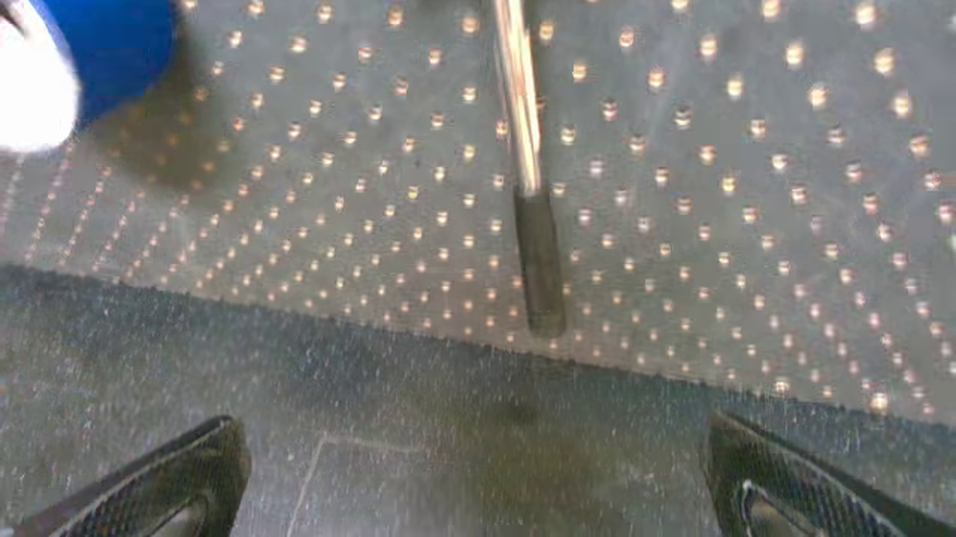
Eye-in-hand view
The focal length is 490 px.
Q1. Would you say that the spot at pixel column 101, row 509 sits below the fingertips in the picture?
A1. Yes.

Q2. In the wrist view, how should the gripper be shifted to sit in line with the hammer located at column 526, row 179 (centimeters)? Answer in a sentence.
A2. Aligning the claw with the hammer located at column 526, row 179 in the gripper frame takes 1.9cm to the right and 1.2cm up.

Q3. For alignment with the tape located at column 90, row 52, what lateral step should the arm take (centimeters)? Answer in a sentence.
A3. The sideways correction needed to align the end effector with the tape located at column 90, row 52 is 12.1cm to the left.

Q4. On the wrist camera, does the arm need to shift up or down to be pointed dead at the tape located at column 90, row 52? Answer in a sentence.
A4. In this camera frame, the fingers aim at the tape located at column 90, row 52 once they move up.

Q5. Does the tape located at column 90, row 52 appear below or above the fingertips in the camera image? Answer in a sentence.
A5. In the camera image, the tape located at column 90, row 52 is above the fingertips.

